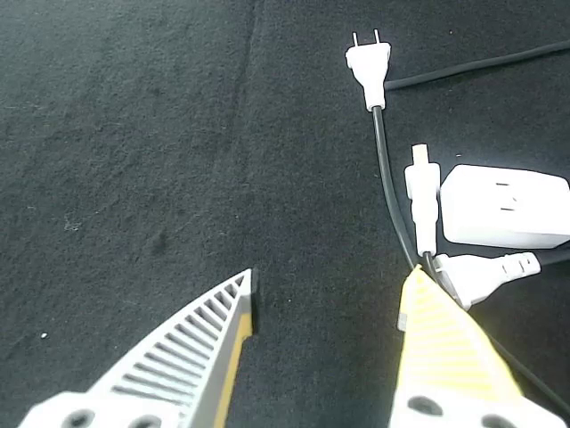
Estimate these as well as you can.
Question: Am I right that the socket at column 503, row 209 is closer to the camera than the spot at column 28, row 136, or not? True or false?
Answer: true

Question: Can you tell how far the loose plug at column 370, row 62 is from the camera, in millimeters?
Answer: 233 mm

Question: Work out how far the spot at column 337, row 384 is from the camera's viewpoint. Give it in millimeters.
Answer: 160 mm

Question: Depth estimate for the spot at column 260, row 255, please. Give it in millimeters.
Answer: 191 mm

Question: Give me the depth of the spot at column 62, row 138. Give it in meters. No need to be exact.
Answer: 0.24 m

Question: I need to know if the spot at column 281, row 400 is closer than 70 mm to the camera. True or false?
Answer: false

